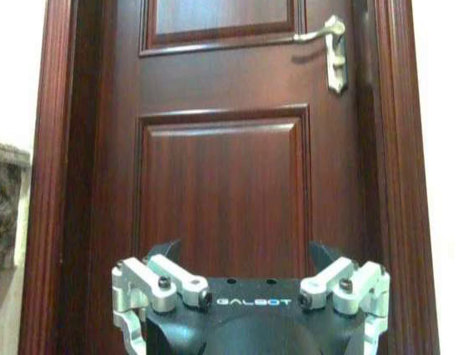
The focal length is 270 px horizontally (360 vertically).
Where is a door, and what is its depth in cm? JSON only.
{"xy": [220, 181], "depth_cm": 67.3}
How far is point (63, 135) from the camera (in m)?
0.633
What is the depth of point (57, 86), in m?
0.645
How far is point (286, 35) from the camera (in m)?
0.689
